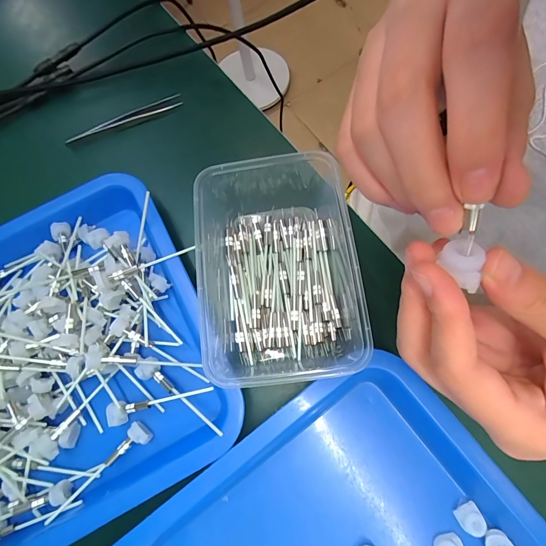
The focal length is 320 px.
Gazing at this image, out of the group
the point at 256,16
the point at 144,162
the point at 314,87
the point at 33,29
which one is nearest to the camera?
the point at 144,162

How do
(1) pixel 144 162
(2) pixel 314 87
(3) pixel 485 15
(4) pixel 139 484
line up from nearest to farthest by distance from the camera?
(3) pixel 485 15
(4) pixel 139 484
(1) pixel 144 162
(2) pixel 314 87

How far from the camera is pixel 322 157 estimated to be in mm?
254

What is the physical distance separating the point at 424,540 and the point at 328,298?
0.182 m

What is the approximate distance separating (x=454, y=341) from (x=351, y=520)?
20.3 centimetres

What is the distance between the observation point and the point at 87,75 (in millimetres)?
365

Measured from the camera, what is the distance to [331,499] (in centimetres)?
24.3

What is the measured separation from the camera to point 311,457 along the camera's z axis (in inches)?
9.89

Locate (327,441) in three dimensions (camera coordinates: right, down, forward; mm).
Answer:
(42, 131, 253)

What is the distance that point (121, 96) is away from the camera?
0.385 metres

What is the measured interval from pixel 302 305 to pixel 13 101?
1.286ft

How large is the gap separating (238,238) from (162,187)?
5.13 inches

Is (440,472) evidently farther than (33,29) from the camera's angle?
No

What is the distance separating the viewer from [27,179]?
1.417ft

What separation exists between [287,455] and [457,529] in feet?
0.414

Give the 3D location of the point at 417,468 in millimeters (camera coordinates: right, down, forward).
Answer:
(109, 147, 245)

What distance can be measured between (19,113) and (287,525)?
489mm

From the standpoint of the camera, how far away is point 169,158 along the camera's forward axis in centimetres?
36.3

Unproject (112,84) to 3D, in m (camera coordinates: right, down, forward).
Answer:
(-0.184, -0.216, 0.371)

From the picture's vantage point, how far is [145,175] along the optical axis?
14.15 inches

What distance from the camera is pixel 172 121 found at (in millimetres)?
359

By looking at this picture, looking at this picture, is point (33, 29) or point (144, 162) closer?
point (144, 162)

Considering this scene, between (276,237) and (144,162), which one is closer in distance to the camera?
(276,237)
